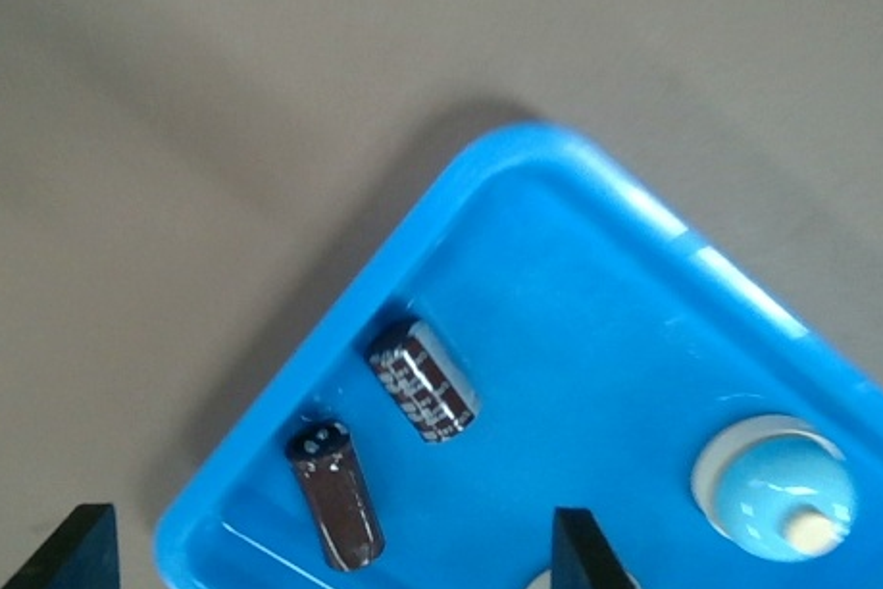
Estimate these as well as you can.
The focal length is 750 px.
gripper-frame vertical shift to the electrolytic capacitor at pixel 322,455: 3.2cm down
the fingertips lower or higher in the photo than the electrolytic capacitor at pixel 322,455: lower
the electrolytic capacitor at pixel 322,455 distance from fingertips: 15.7cm
